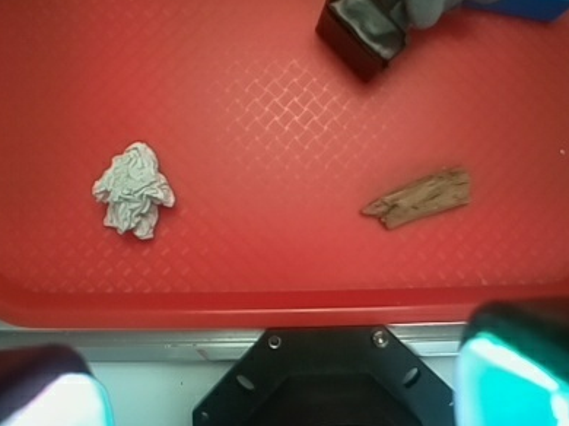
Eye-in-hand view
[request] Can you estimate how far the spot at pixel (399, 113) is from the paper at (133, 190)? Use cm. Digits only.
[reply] 15.8
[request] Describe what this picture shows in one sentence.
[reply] A red tray holds a crumpled pale wad that looks like paper, a rough brown piece that looks like wood, and a dark object at the top edge, with parts of a black gripper visible at the bottom.
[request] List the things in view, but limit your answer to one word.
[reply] Tray
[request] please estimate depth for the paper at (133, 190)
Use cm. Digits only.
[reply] 25.5
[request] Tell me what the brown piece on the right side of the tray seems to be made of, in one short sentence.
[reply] It seems to be made of wood.
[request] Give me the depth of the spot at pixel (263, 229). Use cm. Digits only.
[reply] 28.1
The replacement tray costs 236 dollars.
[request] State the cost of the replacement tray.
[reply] 236 dollars
